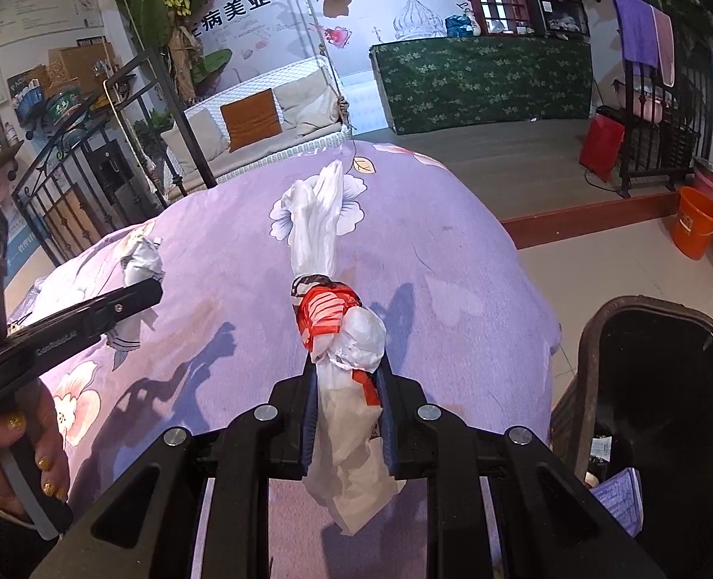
1. how much deeper in the frame is the surface at (369, 82) than the surface at (225, 159)
Report lengths in cm. Format: JSON
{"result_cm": 56}
2. How far is the surface at (349, 51) from me, looking through this camera? Report lengths in cm. Format: JSON
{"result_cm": 192}
3. Does the camera see the surface at (164, 172) from a shorter distance than the surface at (399, 142)? Format: JSON
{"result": true}
4. Range to the surface at (339, 135)? Report lengths in cm. Format: JSON
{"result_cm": 128}
5. Could you estimate how far the surface at (554, 157) is from the camera? Report lengths in cm. Format: JSON
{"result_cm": 133}
6. If I drew a straight line from the surface at (225, 159) to the surface at (554, 157), how long would it be? Report lengths in cm. Format: JSON
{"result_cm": 193}
7. How far apart, point to point, are the surface at (369, 82) and the surface at (339, 135)? Report lengths in cm. Format: JSON
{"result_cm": 133}
